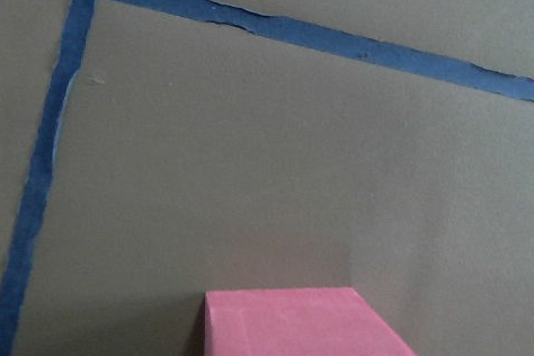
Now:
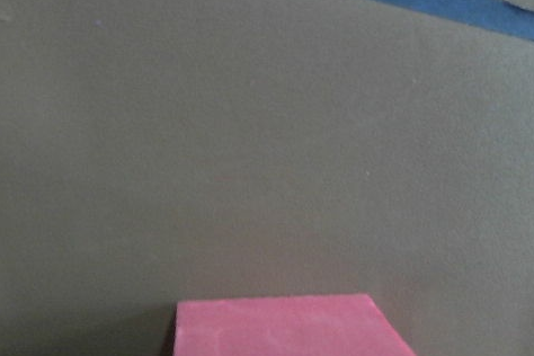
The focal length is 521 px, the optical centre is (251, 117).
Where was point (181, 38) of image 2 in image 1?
[232, 95]
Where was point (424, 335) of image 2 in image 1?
[418, 320]
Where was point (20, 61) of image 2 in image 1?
[111, 113]
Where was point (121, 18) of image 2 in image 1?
[187, 80]
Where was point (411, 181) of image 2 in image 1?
[406, 201]
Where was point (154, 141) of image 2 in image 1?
[212, 173]
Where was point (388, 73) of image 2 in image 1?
[386, 119]
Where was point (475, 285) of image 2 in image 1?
[456, 280]
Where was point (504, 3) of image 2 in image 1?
[471, 65]
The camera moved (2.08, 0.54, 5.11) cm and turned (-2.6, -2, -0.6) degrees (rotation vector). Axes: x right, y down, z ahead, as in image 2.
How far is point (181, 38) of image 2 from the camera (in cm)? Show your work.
In image 1: (232, 95)
Lens distortion: small
Without the rotation = (232, 95) rotated by (2.6, 2, 0.6) degrees = (251, 71)
Parallax in x = 251 - 181 = 70 px
Pixels from centre = 251 - 251 = 0 px
Depth = (focal length × move right - pixels from centre × move ahead) / parallax = (521 × 2.08 - 0 × 5.11) / 70 = (1083.68 - 0) / 70 = 1083.68 / 70 = 15.5 cm
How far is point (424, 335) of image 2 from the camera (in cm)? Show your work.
In image 1: (418, 320)
Lens distortion: small
Without the rotation = (418, 320) rotated by (2.6, 2, 0.6) degrees = (433, 297)
Parallax in y = 297 - 335 = -38 px
Pixels from centre = 297 - 117 = 180 px
Depth = (focal length × move down - pixels from centre × move ahead) / parallax = (521 × 0.54 - 180 × 5.11) / (-38) = (281.34 - 919.8) / (-38) = -638.46 / (-38) = 16.8 cm
